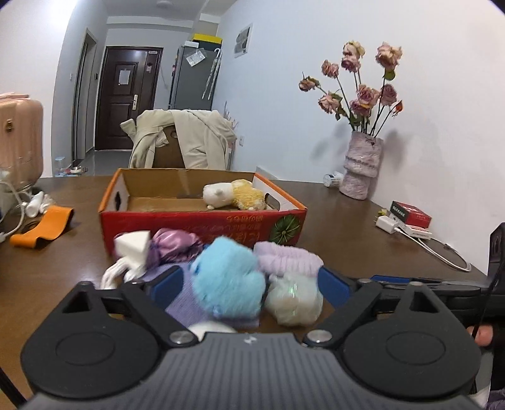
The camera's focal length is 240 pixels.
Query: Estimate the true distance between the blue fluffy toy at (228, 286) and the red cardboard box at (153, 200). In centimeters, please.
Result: 35.1 cm.
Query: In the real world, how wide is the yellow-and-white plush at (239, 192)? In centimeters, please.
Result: 5.4 cm.
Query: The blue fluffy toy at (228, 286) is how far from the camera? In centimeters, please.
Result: 21.0 cm.
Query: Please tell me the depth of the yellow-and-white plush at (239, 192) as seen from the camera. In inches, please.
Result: 19.6 in.
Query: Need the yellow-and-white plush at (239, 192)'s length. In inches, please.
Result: 5.0 in.
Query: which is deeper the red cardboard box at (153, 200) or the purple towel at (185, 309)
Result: The red cardboard box.
